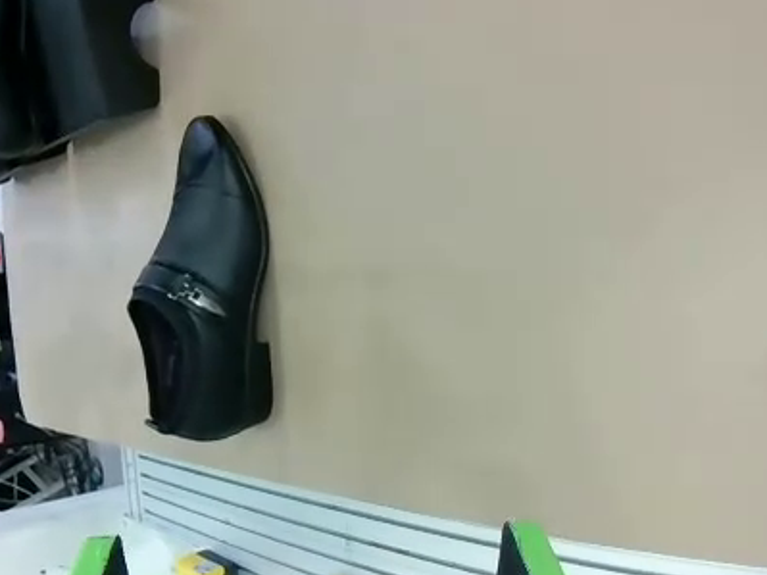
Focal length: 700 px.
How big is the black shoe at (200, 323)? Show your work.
True size: about 27.3 cm
Edge pixels: (195, 120), (203, 439)
Size in the image = sqrt((203 - 195)^2 + (439 - 120)^2) = 319 px
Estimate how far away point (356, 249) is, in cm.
49.9
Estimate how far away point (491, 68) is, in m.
0.397
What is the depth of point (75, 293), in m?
0.867
